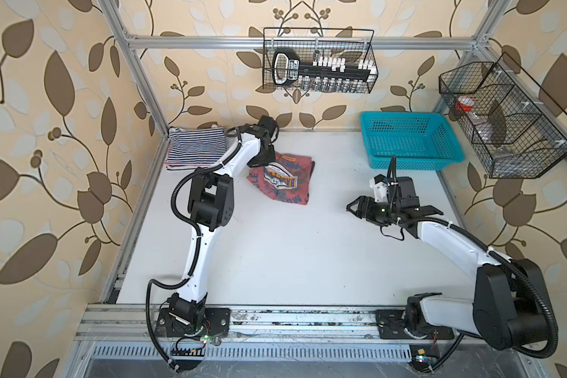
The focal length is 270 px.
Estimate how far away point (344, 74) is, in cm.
83.3
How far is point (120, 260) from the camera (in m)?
0.916
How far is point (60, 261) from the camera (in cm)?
68.6
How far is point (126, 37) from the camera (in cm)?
91.4
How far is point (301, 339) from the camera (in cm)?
73.4
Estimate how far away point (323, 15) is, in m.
0.876
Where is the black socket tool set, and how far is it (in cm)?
(318, 73), 86.0 cm
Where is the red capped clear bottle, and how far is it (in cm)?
(480, 126), 71.6 cm
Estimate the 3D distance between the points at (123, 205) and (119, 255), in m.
0.168
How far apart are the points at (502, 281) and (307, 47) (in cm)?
80.2
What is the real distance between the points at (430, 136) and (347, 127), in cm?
35.0
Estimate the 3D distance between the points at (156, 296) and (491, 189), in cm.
109.9
